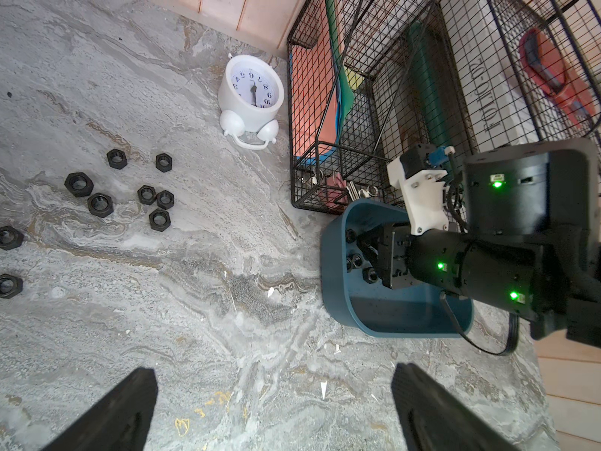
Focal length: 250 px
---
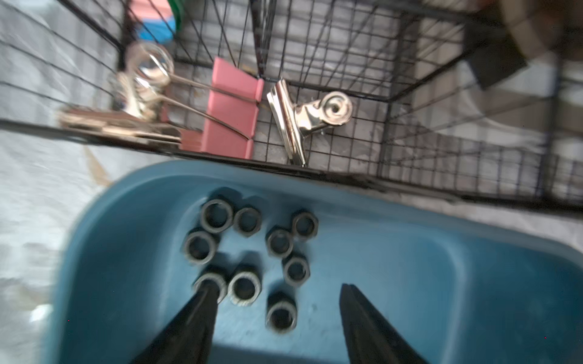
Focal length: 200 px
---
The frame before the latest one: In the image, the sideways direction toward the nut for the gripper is left.
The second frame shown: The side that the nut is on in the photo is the left.
